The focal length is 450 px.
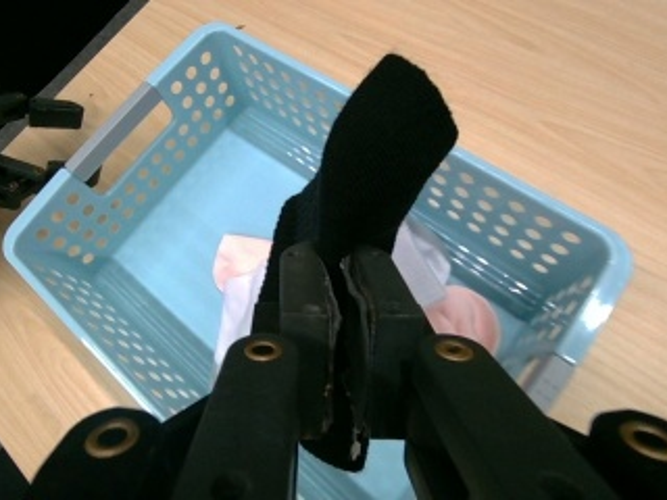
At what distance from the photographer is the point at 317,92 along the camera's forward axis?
0.937ft

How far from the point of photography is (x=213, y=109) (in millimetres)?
340

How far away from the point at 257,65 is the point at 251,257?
0.433 feet

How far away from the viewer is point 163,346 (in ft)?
1.015

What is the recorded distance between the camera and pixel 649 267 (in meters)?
0.298

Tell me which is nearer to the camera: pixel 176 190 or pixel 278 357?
pixel 278 357

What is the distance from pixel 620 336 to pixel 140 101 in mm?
334

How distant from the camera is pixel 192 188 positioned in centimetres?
35.1

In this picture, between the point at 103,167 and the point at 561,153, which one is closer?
the point at 561,153

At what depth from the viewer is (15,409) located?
31.1 centimetres

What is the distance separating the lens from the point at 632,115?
33.3cm

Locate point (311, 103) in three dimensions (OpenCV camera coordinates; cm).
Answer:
(-1.5, -9.7, 29.9)

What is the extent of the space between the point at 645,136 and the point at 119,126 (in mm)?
353

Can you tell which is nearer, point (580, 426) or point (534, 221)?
point (534, 221)

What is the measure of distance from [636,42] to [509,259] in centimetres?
20.2

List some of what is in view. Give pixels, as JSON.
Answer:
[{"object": "black sock", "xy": [372, 165]}]

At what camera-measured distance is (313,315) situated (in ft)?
0.255

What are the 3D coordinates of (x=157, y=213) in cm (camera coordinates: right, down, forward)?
(-14.0, -2.9, 34.7)
